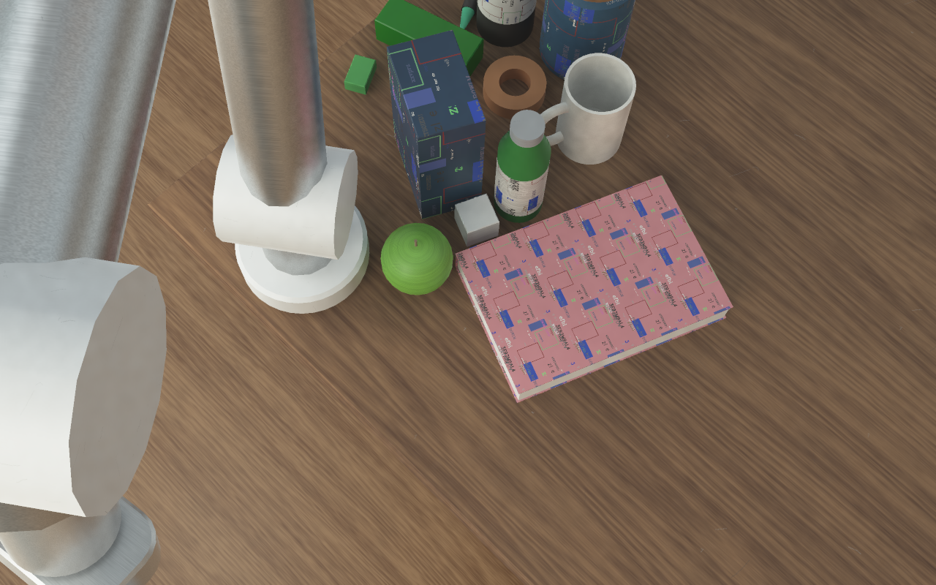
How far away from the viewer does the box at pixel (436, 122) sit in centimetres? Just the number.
95.2
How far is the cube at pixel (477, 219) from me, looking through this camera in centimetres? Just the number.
105.9
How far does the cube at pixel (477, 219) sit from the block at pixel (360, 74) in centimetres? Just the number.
20.5
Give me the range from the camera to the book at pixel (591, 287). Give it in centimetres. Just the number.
103.9
